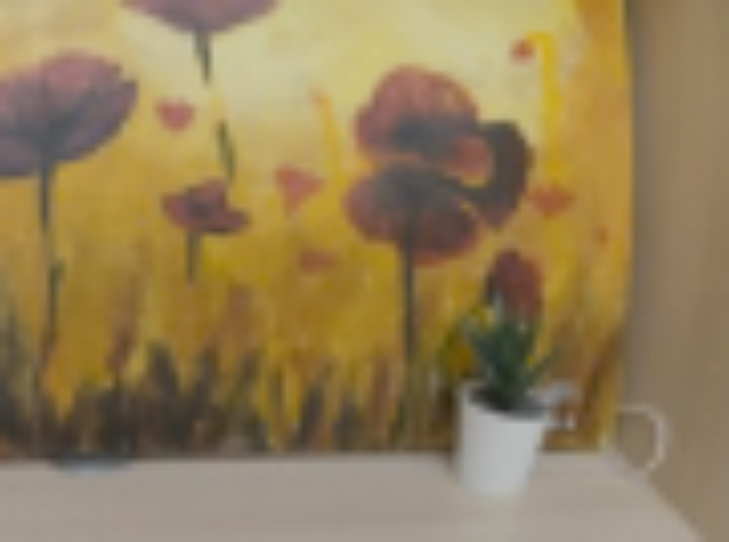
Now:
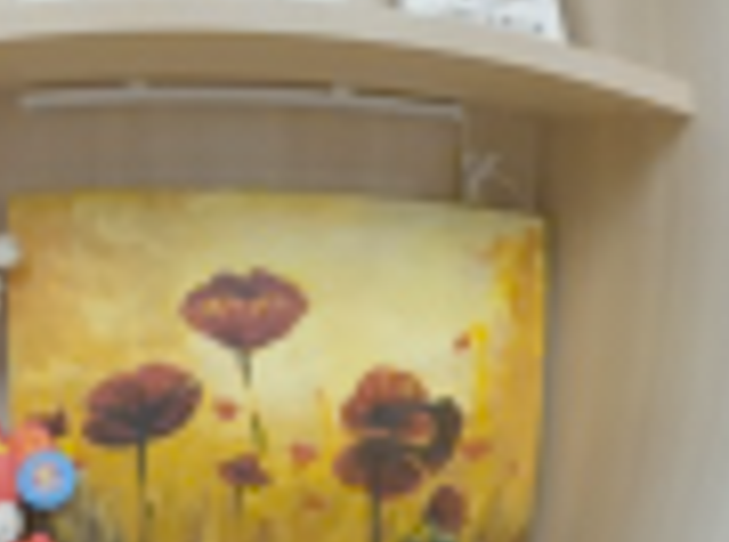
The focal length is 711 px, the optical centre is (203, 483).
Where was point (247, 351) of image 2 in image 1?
[206, 36]
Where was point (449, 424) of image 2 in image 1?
[512, 159]
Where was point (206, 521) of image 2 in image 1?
[146, 289]
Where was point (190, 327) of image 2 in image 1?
[121, 5]
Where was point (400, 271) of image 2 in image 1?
out of view
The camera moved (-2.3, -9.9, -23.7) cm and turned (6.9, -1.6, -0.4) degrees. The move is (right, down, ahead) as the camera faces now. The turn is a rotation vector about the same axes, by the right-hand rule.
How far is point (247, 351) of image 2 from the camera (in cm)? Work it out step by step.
Same point in image 1: (206, 36)
Lens distortion: too large to triangulate
Depth by eye ≈ 61.1 cm
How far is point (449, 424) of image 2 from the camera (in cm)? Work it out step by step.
Same point in image 1: (512, 159)
Lens distortion: too large to triangulate
Depth by eye ≈ 62.9 cm
